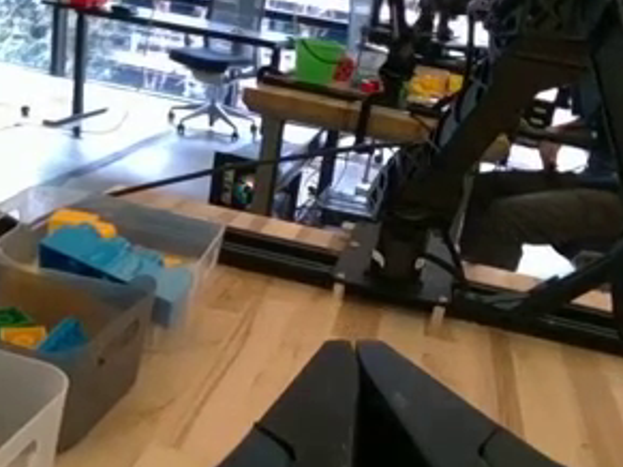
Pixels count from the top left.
Question: What distance is point (43, 80) from the camera at? Round it. Tell me briefly.
Answer: 4.91 m, roughly.

Question: What distance is point (90, 457) from the camera at? Round it. Tell me briefly.
Answer: 0.44 m, roughly.

Question: What distance is point (324, 360) from the camera at? Round it. Tell me briefly.
Answer: 0.10 m, roughly.

Question: What distance is point (31, 219) from the camera at? Round it. Tell me briefly.
Answer: 0.67 m, roughly.

Question: What distance is point (193, 1) from the camera at? Round it. Tell me briefly.
Answer: 4.58 m, roughly.

Question: What distance is point (341, 129) from the camera at? Round it. Tell me briefly.
Answer: 2.02 m, roughly.

Question: Estimate the camera's range to point (46, 315). Round it. Tell me briefly.
Answer: I'd say 0.54 m.

